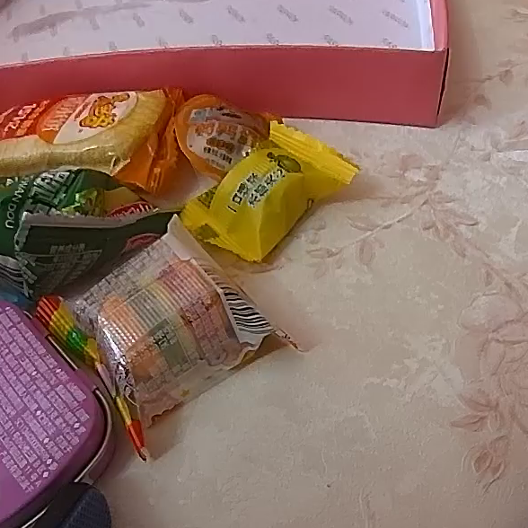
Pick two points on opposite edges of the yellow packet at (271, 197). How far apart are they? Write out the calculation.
Real size ≈ 2.4 cm
Edges: (238, 162), (295, 222)
Size in pixels = √((295 − 238)² + (222 − 162)²) = 83 px
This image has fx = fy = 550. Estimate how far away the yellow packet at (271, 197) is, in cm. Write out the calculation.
Depth = focal length × real size / size in pixels = 550 × 2.4 / 83 = 15.9 cm
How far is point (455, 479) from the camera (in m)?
0.120
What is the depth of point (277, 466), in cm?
12.1
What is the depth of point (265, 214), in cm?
14.7
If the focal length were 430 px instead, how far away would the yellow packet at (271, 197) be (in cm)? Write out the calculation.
Depth = focal length × real size / size in pixels = 430 × 2.4 / 83 = 12.4 cm
